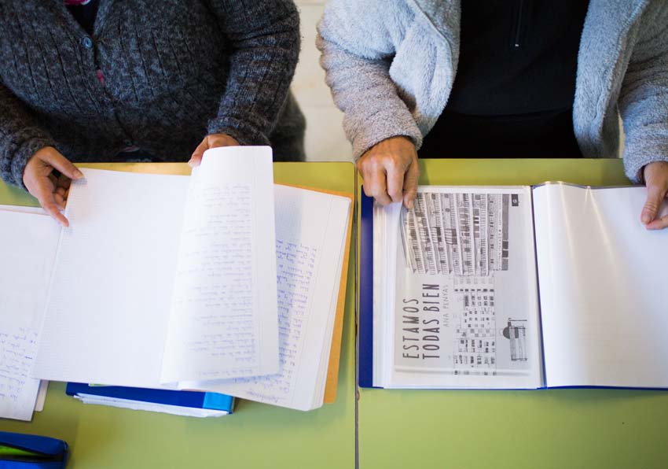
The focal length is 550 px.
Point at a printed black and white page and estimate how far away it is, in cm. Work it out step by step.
Pixel: (464, 292)
Endpoints: (456, 386), (472, 188)
Span in the image = √((472 − 456)² + (386 − 188)²) = 199 px
Real span ≈ 28.3 cm
Distance from the camera = focal length × real span ÷ span in the image = 550 × 28.3 ÷ 199 = 78.2 cm
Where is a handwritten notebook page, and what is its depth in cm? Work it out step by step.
Pixel: (225, 271)
Endpoints: (216, 378), (237, 146)
Span in the image = √((237 − 216)² + (378 − 146)²) = 233 px
Real span ≈ 30.7 cm
Distance from the camera = focal length × real span ÷ span in the image = 550 × 30.7 ÷ 233 = 72.5 cm
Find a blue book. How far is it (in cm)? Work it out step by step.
Pixel: (154, 400)
Endpoints: (66, 390), (233, 408)
Span in the image = √((233 − 66)² + (408 − 390)²) = 168 px
Real span ≈ 23.1 cm
Distance from the camera = focal length × real span ÷ span in the image = 550 × 23.1 ÷ 168 = 75.6 cm
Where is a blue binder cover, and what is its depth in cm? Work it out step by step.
Pixel: (365, 294)
Endpoints: (365, 195), (365, 387)
Span in the image = 387 − 195 = 192 px
Real span ≈ 27.6 cm
Distance from the camera = focal length × real span ÷ span in the image = 550 × 27.6 ÷ 192 = 79.1 cm
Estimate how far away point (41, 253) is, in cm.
82.5
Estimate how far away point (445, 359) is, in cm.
75.6
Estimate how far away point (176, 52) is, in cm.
92.3
